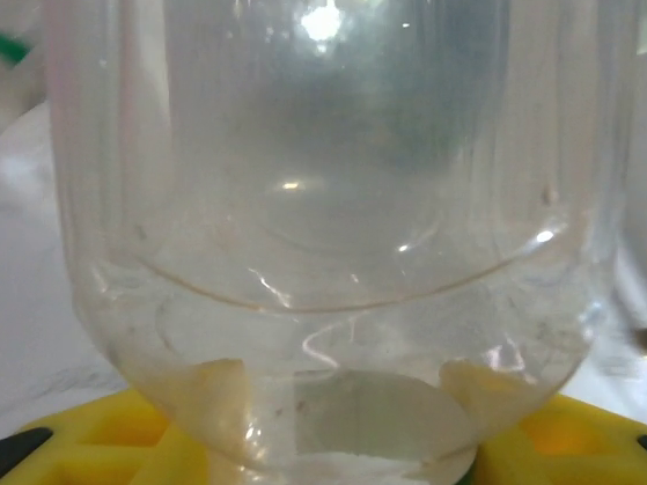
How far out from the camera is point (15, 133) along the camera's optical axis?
0.261 metres

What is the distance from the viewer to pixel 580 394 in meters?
0.461

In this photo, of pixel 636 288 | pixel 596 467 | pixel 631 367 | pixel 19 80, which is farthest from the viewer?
pixel 636 288

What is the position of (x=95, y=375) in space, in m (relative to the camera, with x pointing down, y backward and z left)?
(0.081, -0.277, 0.138)

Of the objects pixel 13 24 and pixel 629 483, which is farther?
pixel 13 24

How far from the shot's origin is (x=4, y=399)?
0.252m

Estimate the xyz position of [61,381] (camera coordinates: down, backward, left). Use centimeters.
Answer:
(8.1, -26.8, 15.3)

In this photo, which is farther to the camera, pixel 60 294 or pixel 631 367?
pixel 631 367

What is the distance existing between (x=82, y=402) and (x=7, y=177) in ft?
0.456

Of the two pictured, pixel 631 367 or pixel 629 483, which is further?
pixel 631 367

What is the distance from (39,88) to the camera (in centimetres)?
30.8

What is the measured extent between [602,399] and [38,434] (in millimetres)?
552

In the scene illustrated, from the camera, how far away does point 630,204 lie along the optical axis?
2.183ft

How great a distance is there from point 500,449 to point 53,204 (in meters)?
0.321

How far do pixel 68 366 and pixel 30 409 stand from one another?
28mm

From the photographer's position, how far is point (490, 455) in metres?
0.075

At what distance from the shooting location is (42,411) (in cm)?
25.8

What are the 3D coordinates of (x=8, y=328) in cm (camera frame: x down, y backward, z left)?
(5.0, -26.8, 18.4)

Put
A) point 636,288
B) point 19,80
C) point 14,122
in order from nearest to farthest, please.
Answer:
point 14,122, point 19,80, point 636,288

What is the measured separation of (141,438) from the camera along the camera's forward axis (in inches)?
2.90

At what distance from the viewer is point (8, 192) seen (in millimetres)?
298

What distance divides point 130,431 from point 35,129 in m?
0.253

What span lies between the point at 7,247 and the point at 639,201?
2.511 feet
